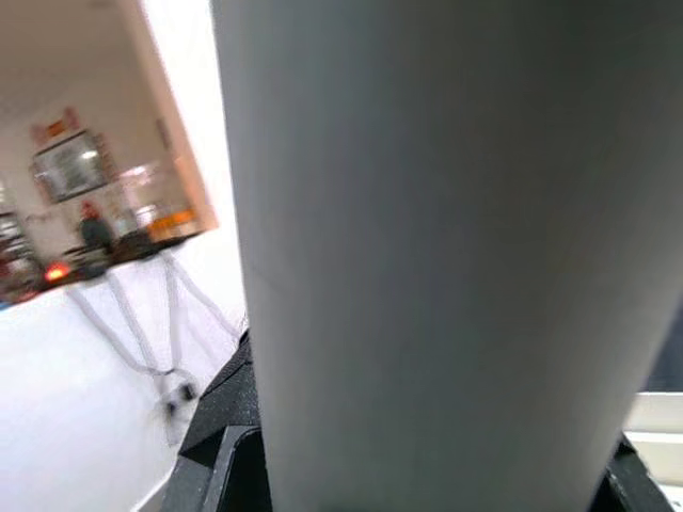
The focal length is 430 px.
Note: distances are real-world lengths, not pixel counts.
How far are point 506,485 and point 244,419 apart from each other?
0.04 m

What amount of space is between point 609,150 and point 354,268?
0.03m

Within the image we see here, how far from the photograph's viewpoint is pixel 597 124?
0.141 feet

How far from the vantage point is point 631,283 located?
5.0 centimetres

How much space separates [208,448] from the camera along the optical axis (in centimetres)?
6.8

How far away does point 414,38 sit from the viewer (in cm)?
4.4

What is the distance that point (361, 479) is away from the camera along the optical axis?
61mm

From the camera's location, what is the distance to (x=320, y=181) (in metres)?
0.05

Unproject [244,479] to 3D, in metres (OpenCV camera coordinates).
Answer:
(-0.014, 0.034, 0.064)

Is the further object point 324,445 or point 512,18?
point 324,445

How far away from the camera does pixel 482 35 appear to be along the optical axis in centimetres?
4.2

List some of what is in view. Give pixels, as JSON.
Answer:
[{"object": "white wall", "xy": [96, 373]}]

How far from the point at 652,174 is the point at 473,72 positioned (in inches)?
0.87

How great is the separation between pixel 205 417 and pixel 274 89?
5.4 centimetres

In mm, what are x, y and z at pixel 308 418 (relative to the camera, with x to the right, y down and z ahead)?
(-5, 24, 61)

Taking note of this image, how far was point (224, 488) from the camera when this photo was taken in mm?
61
